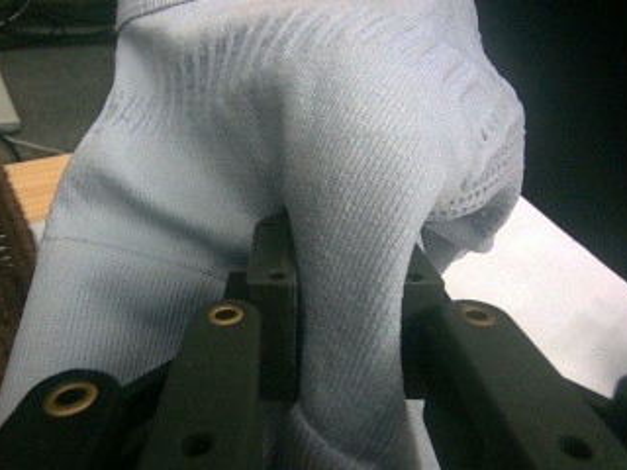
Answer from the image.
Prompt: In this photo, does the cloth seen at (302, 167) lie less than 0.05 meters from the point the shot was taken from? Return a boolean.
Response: false

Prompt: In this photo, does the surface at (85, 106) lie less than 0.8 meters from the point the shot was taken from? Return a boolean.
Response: false

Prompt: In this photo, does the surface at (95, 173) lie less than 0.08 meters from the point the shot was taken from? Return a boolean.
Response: false

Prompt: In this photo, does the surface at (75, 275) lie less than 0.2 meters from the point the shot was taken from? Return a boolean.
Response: true

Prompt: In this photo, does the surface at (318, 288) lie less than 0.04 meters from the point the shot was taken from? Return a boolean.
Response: false

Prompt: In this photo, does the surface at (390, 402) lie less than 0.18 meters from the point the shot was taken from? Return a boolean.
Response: true

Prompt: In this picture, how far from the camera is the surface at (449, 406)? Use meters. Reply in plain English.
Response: About 0.069 meters.

